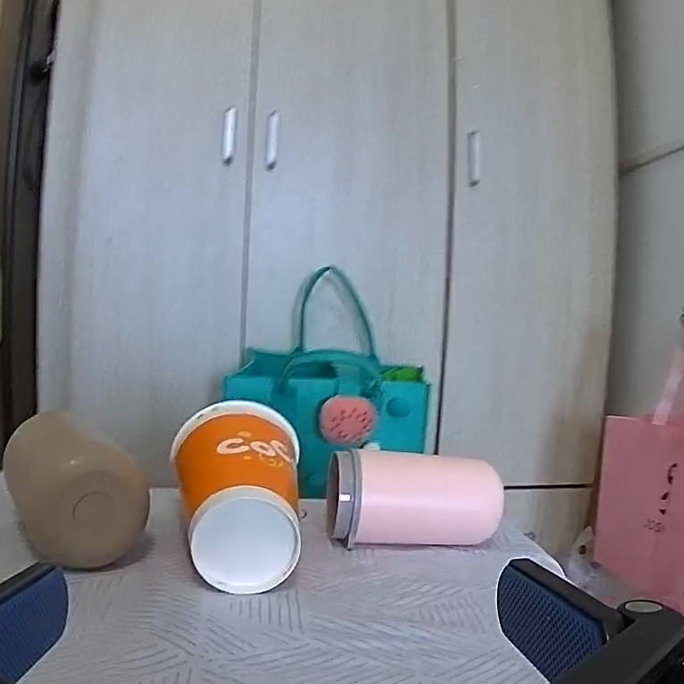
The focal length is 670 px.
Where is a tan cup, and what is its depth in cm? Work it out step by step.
Location: (79, 493)
Opposite edges: (35, 549), (107, 440)
Span in the image = sqrt((107 - 35)**2 + (549 - 440)**2) = 131 px
Actual span ~ 7.3 cm
Depth = focal length * actual span / span in the image = 670 * 7.3 / 131 = 37.3 cm
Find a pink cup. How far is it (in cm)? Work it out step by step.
Location: (384, 497)
Opposite edges: (415, 454), (415, 545)
Span in the image = 545 - 454 = 91 px
Actual span ~ 5.9 cm
Depth = focal length * actual span / span in the image = 670 * 5.9 / 91 = 43.4 cm
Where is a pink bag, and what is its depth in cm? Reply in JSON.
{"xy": [668, 513], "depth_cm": 84.0}
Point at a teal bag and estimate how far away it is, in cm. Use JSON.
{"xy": [294, 384], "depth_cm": 92.1}
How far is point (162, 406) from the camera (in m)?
1.115
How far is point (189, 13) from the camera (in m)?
0.993
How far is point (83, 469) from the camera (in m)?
0.348
